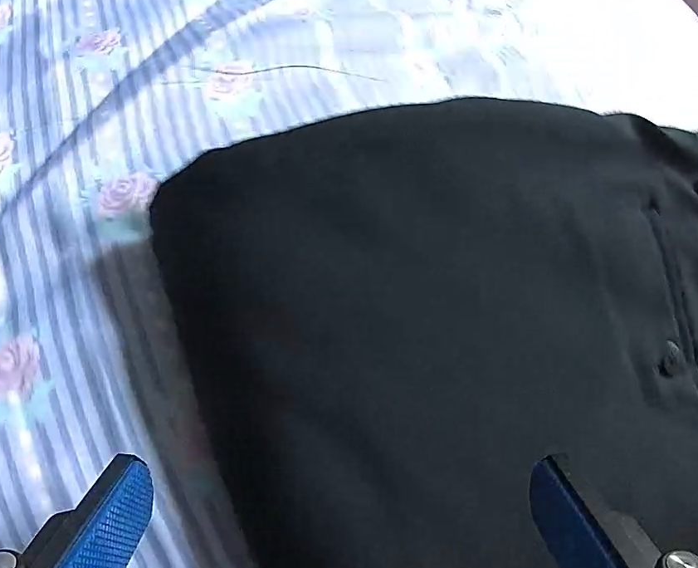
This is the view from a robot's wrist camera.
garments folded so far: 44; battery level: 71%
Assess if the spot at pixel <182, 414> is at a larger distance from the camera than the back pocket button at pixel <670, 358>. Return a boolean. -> False
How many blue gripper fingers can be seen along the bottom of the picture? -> There are two blue gripper fingers.
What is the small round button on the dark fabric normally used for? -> Fastening a pocket closed
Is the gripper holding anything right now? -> No, its two fingers are apart with nothing gripped between them.
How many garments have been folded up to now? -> 44 garments
